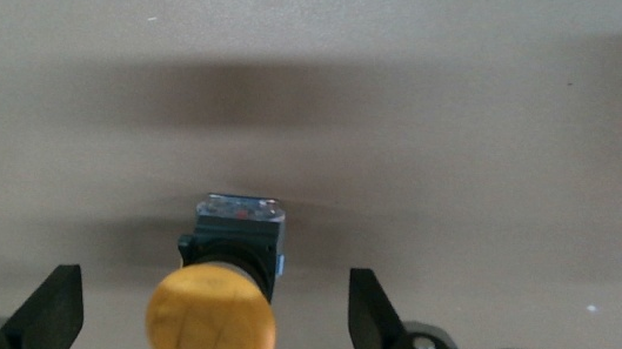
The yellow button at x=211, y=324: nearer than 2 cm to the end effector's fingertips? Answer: No
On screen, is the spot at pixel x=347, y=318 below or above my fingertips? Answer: Below
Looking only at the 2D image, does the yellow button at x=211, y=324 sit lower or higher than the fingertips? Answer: Lower
